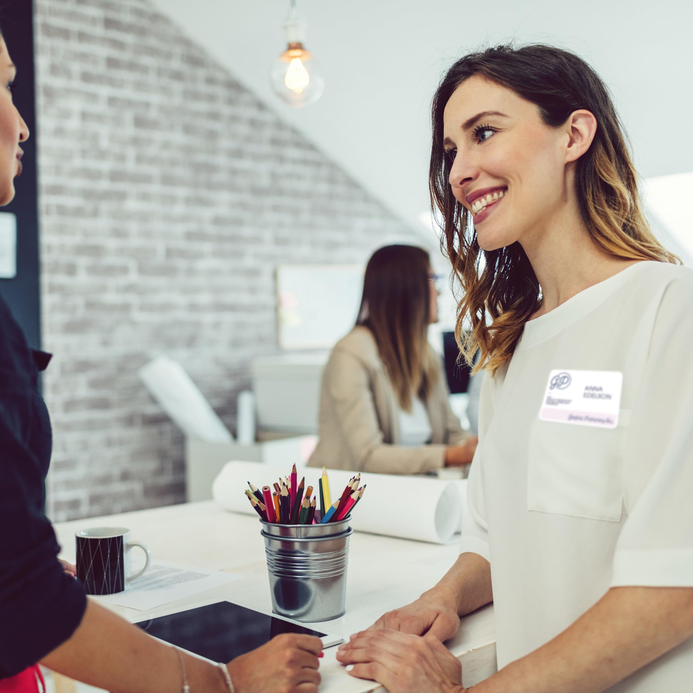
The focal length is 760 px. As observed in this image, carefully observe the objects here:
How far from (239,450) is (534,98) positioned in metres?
3.11

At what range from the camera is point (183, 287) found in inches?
170

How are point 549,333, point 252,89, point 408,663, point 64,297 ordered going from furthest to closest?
point 252,89 > point 64,297 > point 549,333 > point 408,663

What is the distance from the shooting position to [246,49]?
436 centimetres

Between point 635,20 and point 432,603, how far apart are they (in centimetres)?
276

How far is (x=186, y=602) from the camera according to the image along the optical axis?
1.15 m

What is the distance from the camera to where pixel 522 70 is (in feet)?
3.63

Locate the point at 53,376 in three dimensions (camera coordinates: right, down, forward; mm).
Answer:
(-1476, 153, 3826)

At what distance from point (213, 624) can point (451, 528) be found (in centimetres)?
62

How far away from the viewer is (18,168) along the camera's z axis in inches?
33.9

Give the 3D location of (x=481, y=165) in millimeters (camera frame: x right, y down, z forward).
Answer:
(200, -267, 1120)

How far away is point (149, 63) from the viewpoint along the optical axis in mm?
4238

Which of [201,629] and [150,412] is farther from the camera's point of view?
[150,412]

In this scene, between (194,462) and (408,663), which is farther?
(194,462)

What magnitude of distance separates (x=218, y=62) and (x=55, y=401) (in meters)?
2.21

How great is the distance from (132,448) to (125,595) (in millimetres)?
3043

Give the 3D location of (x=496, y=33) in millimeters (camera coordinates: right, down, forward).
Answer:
(670, -1399, 3389)

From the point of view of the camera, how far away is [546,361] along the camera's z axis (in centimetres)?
106

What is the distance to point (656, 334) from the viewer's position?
889 millimetres

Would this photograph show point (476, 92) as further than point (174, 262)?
No

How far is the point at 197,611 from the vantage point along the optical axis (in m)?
1.10

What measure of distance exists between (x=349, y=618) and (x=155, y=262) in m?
3.40

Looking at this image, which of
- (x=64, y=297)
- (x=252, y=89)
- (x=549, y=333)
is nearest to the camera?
(x=549, y=333)
